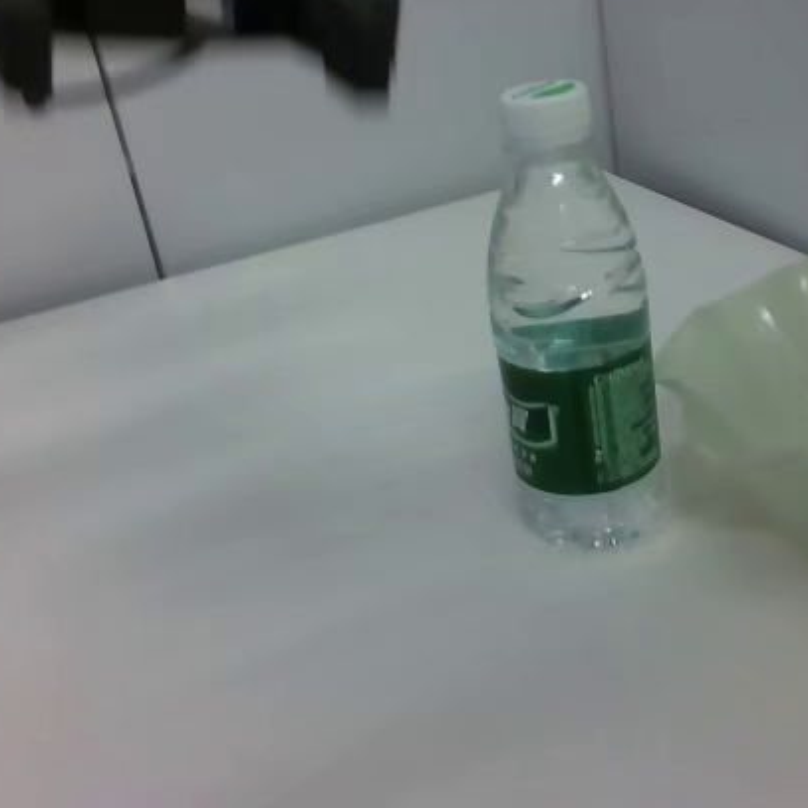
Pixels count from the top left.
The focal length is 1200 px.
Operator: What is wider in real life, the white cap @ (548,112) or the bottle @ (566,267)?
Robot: the bottle
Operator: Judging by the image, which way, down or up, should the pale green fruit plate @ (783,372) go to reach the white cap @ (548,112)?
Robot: up
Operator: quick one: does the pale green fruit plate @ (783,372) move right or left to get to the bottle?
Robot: left
